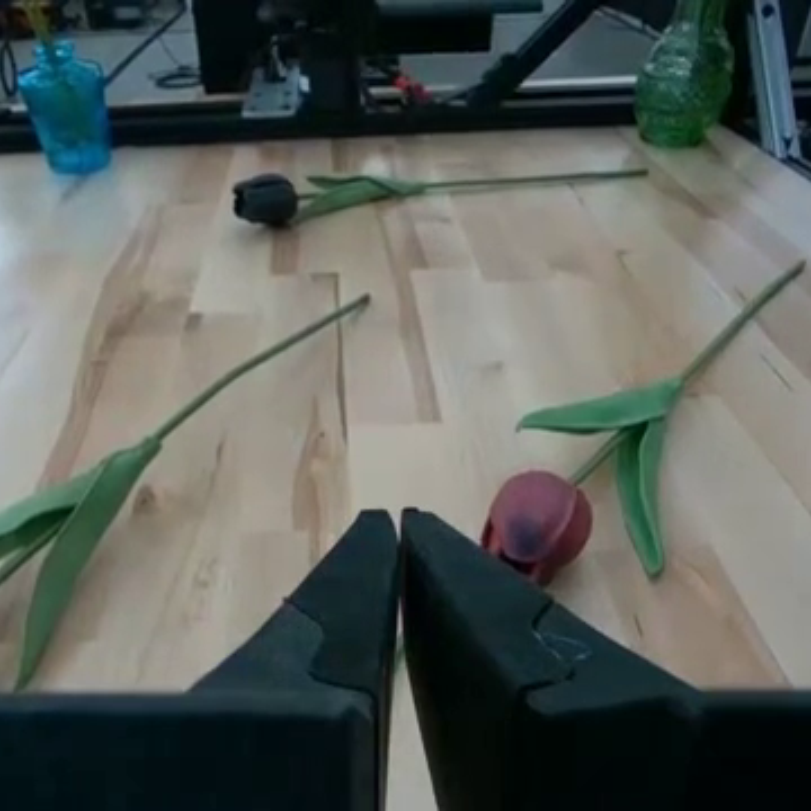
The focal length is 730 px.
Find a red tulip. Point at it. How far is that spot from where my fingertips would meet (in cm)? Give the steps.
Where the fingertips would meet: pixel (398, 540), depth ~ 11.0 cm
Red tulip: pixel (537, 528), depth ~ 23.9 cm
Forward = object depth - fingertip depth = 23.9 - 11.0 = 12.9 cm
Right of the fingertips ~ 5.8 cm
Down from the fingertips ~ 1.9 cm
Straight-line distance = sqrt(forward**2 + right**2 + down**2) = sqrt(12.9**2 + 5.8**2 + 1.9**2) = 14.3 cm
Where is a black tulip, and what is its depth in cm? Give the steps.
Pixel: (266, 199)
Edge pixels: (235, 200), (298, 200)
Apparent size = 298 - 235 = 63 px
Real size ~ 4.3 cm
Depth = focal length * real size / apparent size = 730 * 4.3 / 63 = 49.8 cm
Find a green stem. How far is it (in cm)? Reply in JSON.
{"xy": [242, 370], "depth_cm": 36.9}
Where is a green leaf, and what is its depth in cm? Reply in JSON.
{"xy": [631, 406], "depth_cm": 31.9}
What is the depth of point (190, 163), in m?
0.642
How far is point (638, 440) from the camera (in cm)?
30.9
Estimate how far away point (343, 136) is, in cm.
68.6
